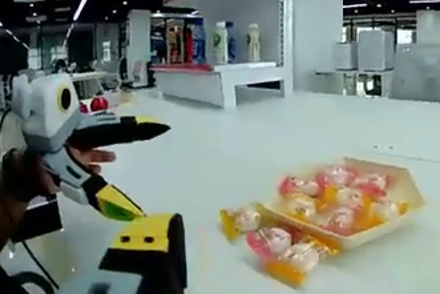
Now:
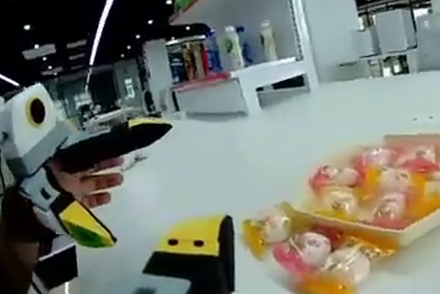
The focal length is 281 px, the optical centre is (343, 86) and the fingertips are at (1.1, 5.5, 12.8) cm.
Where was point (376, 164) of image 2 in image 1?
[335, 182]
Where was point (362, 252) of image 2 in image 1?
[314, 248]
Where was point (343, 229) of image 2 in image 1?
[302, 229]
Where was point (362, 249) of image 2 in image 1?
[315, 246]
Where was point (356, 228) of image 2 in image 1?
[313, 229]
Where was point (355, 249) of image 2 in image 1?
[309, 245]
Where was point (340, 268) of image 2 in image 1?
[297, 257]
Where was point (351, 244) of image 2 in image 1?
[307, 241]
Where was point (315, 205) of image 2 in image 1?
[282, 207]
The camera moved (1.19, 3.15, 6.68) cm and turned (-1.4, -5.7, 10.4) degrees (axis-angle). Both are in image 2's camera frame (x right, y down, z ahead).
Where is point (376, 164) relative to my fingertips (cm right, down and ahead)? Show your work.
Match in image 1: (335, 182)
Lens distortion: small
With the camera's turn undone = (335, 182) rotated by (1.4, 5.7, -10.4) degrees = (380, 172)
Disparity in y = 172 - 164 = 8 px, too small to triangulate
Depth by eye: about 33.0 cm
Right of the camera: about 4.0 cm
Down from the camera: about 9.4 cm
From the fingertips = (right, down, depth) - fingertips = (4.0, 9.4, 33.0) - (1.1, 5.5, 12.8) = (2.9, 3.9, 20.2) cm
Is that point where the fingertips would close? no
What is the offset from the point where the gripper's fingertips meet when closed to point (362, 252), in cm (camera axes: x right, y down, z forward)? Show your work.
Match in image 1: (314, 248)
Lens distortion: too large to triangulate
Depth by eye: about 18.9 cm
Right of the camera: about 1.4 cm
Down from the camera: about 12.7 cm
From the fingertips = (right, down, depth) - fingertips = (1.4, 12.7, 18.9) - (1.1, 5.5, 12.8) = (0.3, 7.2, 6.1) cm
Is that point where the fingertips would close? no
